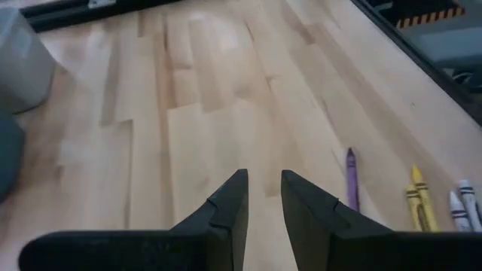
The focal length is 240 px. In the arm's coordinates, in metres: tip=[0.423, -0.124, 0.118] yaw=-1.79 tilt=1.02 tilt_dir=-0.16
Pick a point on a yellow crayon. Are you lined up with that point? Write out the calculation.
Yellow crayon: pixel (420, 184)
Where the gripper would land if lowered straight down: (270, 247)
Error right in the picture ≈ 0.135 m
Error up in the picture ≈ 0.046 m
Picture right, in the arm's axes = (cos(yaw), sin(yaw)) = (cos(-1.79), sin(-1.79)) = (-0.217, -0.976)
Picture up, in the arm's axes = (-sin(yaw), cos(yaw)) = (0.976, -0.217)
Move = error right * picture right + error up * picture up = 0.135 * (-0.217, -0.976) + 0.046 * (0.976, -0.217) = (0.016, -0.142) m
Goal = tip + move = (0.423, -0.124) + (0.016, -0.142) = (0.439, -0.266) m
Length of the move = sqrt(0.016^2 + (-0.142)^2) = 0.143 m
Lined up (within 0.02 m)? 0.143 >= 0.02, so no
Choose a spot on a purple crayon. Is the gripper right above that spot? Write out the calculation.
Purple crayon: pixel (352, 179)
Where the gripper would land if lowered straight down: (270, 247)
Error right in the picture ≈ 0.080 m
Error up in the picture ≈ 0.057 m
Picture right, in the arm's axes = (cos(yaw), sin(yaw)) = (cos(-1.79), sin(-1.79)) = (-0.217, -0.976)
Picture up, in the arm's axes = (-sin(yaw), cos(yaw)) = (0.976, -0.217)
Move = error right * picture right + error up * picture up = 0.080 * (-0.217, -0.976) + 0.057 * (0.976, -0.217) = (0.038, -0.090) m
Goal = tip + move = (0.423, -0.124) + (0.038, -0.090) = (0.461, -0.214) m
Length of the move = sqrt(0.038^2 + (-0.090)^2) = 0.098 m
Lined up (within 0.02 m)? 0.098 >= 0.02, so no
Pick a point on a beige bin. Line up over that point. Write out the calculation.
Beige bin: pixel (27, 62)
Where the gripper would land if lowered straight down: (270, 247)
Error right in the picture ≈ -0.303 m
Error up in the picture ≈ 0.221 m
Picture right, in the arm's axes = (cos(yaw), sin(yaw)) = (cos(-1.79), sin(-1.79)) = (-0.217, -0.976)
Picture up, in the arm's axes = (-sin(yaw), cos(yaw)) = (0.976, -0.217)
Move = error right * picture right + error up * picture up = -0.303 * (-0.217, -0.976) + 0.221 * (0.976, -0.217) = (0.281, 0.248) m
Goal = tip + move = (0.423, -0.124) + (0.281, 0.248) = (0.704, 0.124) m
Length of the move = sqrt(0.281^2 + 0.248^2) = 0.375 m
Lined up to begin with (within 0.02 m)? 0.375 >= 0.02, so no
